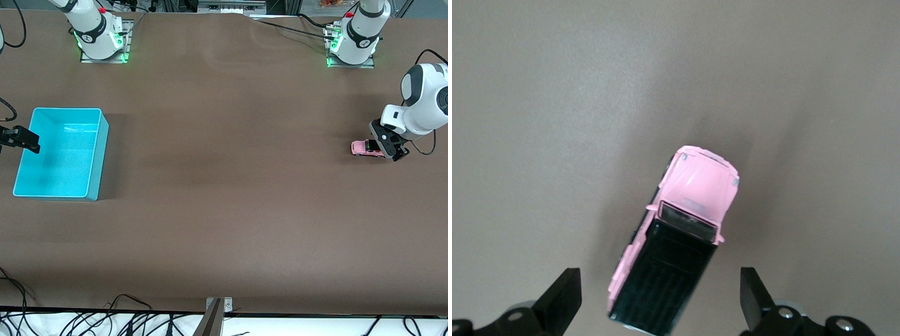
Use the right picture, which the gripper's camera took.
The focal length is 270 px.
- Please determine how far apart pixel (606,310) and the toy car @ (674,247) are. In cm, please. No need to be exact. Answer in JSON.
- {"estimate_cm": 11}
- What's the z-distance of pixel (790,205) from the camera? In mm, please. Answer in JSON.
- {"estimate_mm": 223}
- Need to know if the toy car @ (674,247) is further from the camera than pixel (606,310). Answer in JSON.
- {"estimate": false}
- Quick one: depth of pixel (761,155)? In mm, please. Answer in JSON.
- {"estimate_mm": 215}
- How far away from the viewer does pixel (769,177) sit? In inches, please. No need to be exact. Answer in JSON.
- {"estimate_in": 9}
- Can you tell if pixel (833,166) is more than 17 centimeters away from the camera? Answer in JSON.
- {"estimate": true}
